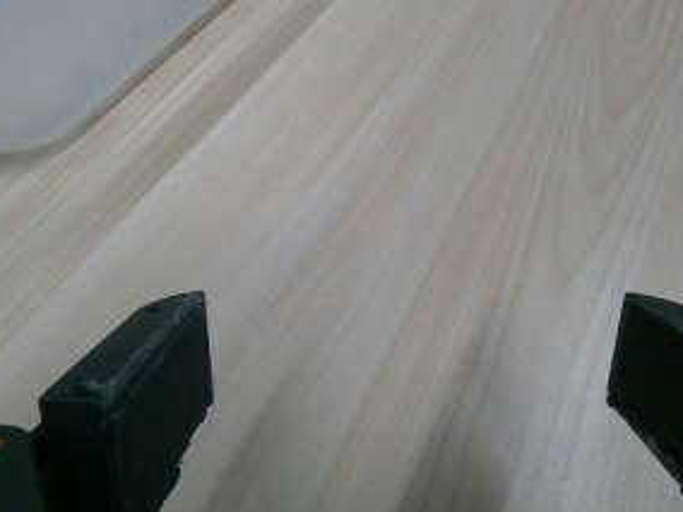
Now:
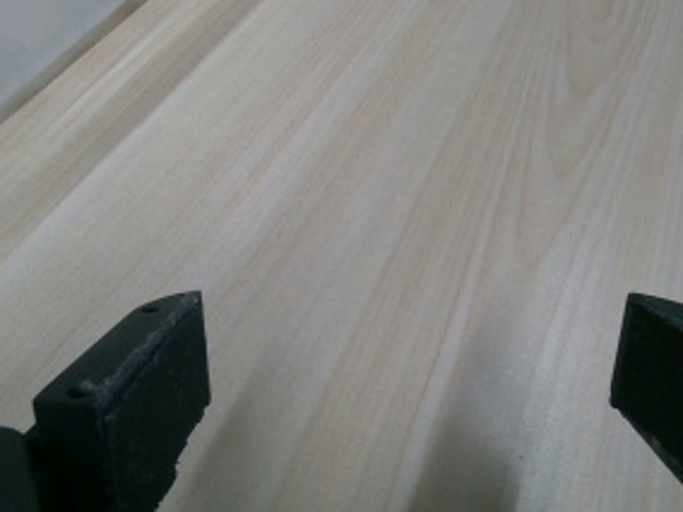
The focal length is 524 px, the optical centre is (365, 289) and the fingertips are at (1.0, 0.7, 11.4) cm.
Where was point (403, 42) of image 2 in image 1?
[442, 64]
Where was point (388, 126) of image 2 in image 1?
[428, 144]
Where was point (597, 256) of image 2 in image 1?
[630, 271]
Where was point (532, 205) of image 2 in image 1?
[567, 221]
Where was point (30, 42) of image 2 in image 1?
[104, 68]
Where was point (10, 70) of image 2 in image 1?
[85, 94]
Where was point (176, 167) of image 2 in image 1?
[231, 182]
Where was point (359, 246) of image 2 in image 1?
[400, 258]
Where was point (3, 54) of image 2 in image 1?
[79, 79]
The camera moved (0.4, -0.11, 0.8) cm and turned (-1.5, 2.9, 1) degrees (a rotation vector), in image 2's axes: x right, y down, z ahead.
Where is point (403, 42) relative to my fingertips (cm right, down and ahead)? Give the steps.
Same point in image 1: (442, 64)
Lens distortion: small
With the camera's turn undone = (442, 64) rotated by (1.5, -2.9, -1) degrees = (412, 48)
Parallax in x = 412 - 403 = 9 px, too small to triangulate
Estimated depth ≈ 18.8 cm
Right of the camera = (x - centre x) × depth / focal length = (403 - 365) × 18.8 / 524 = 1.4 cm
Down from the camera = (y - centre y) × depth / focal length = (42 - 289) × 18.8 / 524 = -8.9 cm
Offset = (right, down, depth) - fingertips = (1.4, -8.9, 18.8) - (1.0, 0.7, 11.4) = (0.4, -9.6, 7.4) cm
Between the fingers? no
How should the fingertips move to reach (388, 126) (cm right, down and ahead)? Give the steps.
Same point in image 1: (428, 144)
Lens distortion: small
With the camera's turn undone = (428, 144) rotated by (1.5, -2.9, -1) degrees = (399, 129)
Parallax in x = 399 - 388 = 11 px
Pixels from centre = 399 - 365 = 34 px
Depth = (focal length × move right - pixels from centre × move ahead) / parallax = (524 × 0.4 - 34 × 0.8) / 11 = (209.6 - 27.2) / 11 = 182.4 / 11 = 16.6 cm
Right of the camera = (x - centre x) × depth / focal length = (388 - 365) × 16.6 / 524 = 0.7 cm
Down from the camera = (y - centre y) × depth / focal length = (126 - 289) × 16.6 / 524 = -5.2 cm
Offset = (right, down, depth) - fingertips = (0.7, -5.2, 16.6) - (1.0, 0.7, 11.4) = (-0.3, -5.9, 5.2) cm
Between the fingers? no
